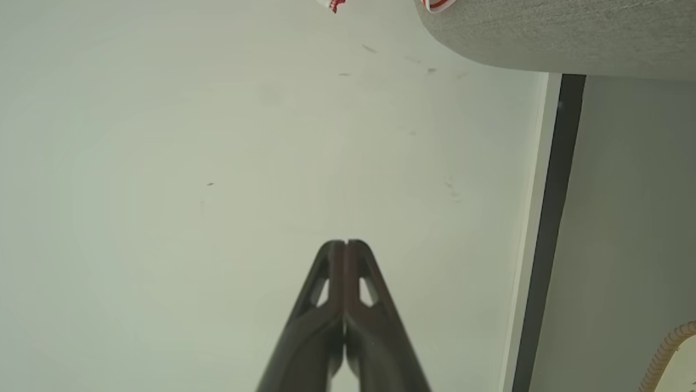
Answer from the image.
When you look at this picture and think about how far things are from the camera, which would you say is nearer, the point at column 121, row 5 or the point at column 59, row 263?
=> the point at column 121, row 5
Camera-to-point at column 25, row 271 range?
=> roughly 64.1 centimetres
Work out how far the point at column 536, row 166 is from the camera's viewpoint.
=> roughly 68.1 centimetres
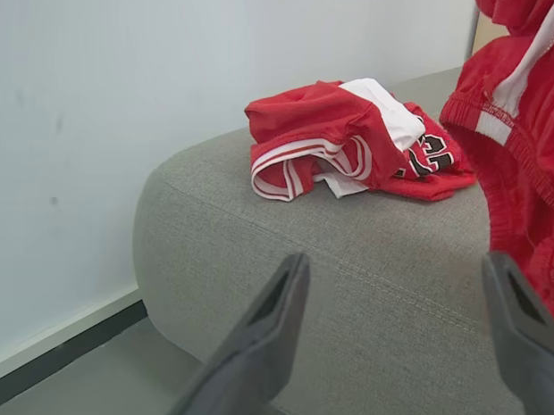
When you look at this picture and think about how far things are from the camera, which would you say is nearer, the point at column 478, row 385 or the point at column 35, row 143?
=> the point at column 478, row 385
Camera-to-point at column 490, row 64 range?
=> roughly 25.1 centimetres
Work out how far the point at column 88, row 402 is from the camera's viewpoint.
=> roughly 66.3 centimetres
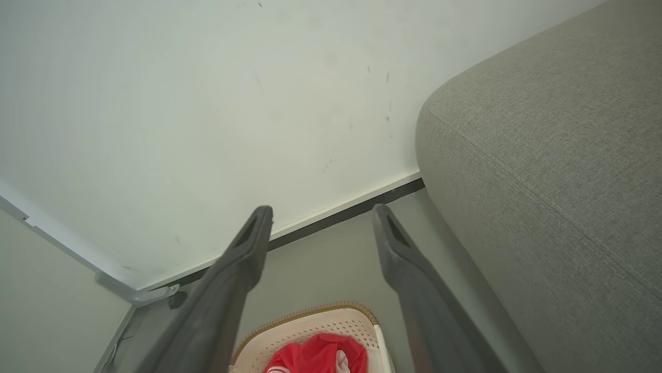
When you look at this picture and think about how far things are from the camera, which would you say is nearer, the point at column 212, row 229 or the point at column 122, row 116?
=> the point at column 122, row 116
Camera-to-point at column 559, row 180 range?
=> roughly 22.2 centimetres
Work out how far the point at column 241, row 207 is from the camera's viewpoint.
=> roughly 76.4 centimetres
